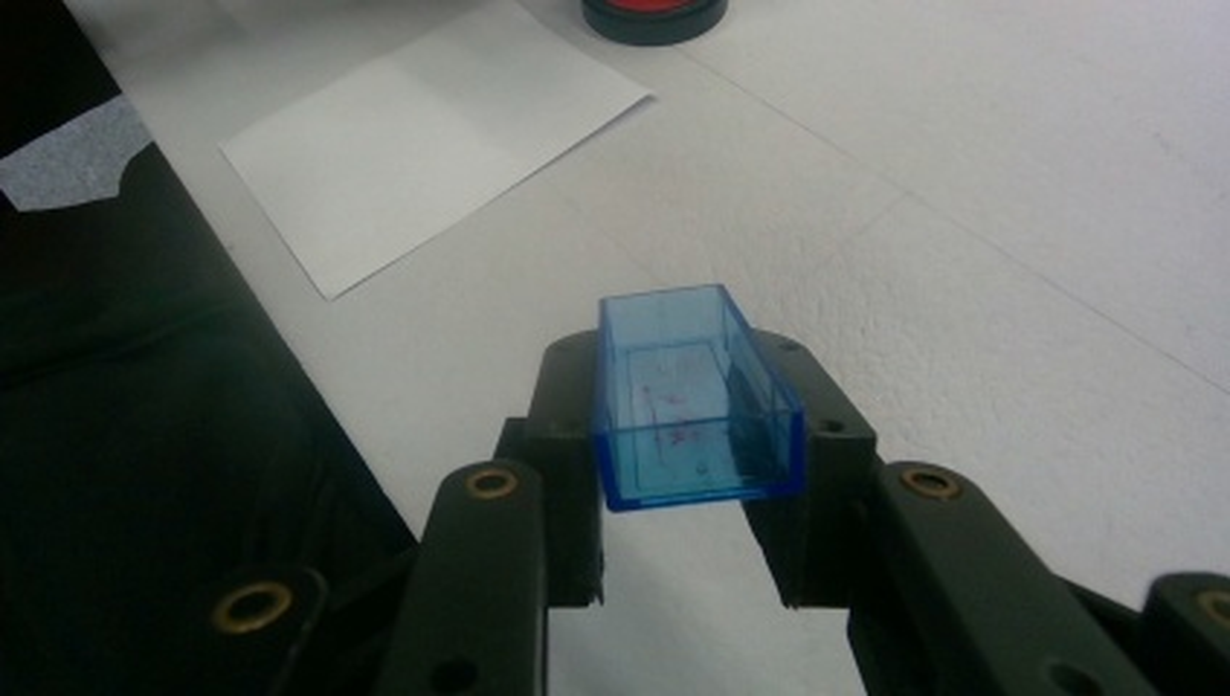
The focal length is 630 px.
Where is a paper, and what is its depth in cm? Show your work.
Position in the image: (387, 155)
Endpoints: (274, 223), (563, 44)
Size in the image = sqrt((563 - 274)^2 + (223 - 44)^2) = 340 px
Physical size ≈ 14.5 cm
Distance from the camera = focal length * physical size / size in the image = 630 * 14.5 / 340 = 26.9 cm
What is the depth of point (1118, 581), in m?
0.156
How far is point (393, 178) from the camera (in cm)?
24.8
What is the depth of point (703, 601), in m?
0.162
